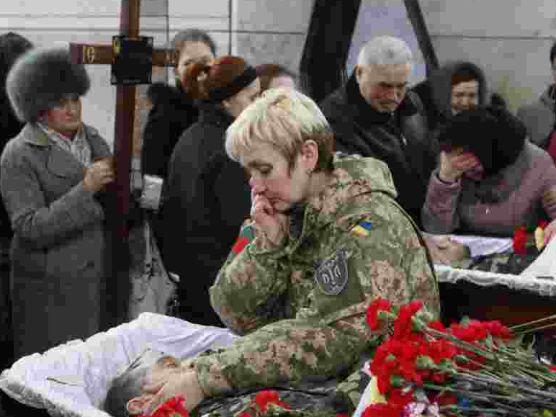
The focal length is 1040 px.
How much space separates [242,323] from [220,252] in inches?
47.2

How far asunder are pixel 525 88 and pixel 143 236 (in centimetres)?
348

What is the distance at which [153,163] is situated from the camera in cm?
484

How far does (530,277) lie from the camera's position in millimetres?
4041

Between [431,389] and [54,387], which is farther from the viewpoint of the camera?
[54,387]

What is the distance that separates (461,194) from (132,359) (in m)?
2.21

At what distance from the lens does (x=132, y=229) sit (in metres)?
4.53

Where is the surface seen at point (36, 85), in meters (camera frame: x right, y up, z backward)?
(-0.98, 0.50, -4.26)

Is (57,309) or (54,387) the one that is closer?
(54,387)

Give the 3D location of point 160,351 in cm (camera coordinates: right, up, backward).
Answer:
(-34, -41, -302)

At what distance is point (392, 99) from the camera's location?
182 inches

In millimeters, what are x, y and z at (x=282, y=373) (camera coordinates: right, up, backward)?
(12, -421, -2668)

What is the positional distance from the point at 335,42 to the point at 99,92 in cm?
294

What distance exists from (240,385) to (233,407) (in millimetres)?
87

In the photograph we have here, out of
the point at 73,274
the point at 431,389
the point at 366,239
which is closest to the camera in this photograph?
the point at 431,389

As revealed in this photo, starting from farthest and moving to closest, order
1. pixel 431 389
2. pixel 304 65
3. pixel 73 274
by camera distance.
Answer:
pixel 304 65 > pixel 73 274 > pixel 431 389

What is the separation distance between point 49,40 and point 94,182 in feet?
2.72

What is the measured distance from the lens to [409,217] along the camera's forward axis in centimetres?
279

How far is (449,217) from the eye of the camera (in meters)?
4.74

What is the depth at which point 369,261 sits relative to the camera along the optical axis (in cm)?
262

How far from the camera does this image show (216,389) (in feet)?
8.77

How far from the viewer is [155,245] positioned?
4.89m
